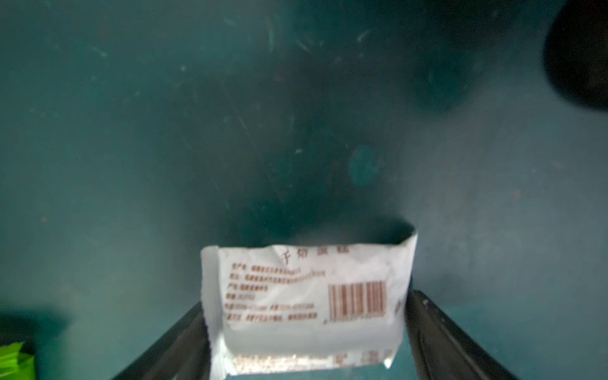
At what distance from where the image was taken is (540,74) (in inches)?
3.36

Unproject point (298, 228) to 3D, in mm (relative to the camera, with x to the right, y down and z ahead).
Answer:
(-4, 18, 97)

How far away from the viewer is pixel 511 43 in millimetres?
83

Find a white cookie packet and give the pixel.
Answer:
(306, 296)

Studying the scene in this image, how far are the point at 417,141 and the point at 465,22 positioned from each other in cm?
4.4

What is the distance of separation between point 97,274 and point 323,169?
11.5 centimetres

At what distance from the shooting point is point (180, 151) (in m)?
0.089

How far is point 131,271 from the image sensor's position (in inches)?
3.92

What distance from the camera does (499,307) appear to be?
107mm

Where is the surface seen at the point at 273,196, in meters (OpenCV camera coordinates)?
(-0.015, 0.004, 0.094)

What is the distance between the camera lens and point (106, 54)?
0.082 meters

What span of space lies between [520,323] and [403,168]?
0.101 metres

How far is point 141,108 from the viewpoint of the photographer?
0.281ft

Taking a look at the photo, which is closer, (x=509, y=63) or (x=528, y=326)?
(x=509, y=63)

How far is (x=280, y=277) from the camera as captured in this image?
81 millimetres

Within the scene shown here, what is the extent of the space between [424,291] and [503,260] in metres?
0.039

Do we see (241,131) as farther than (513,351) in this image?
No
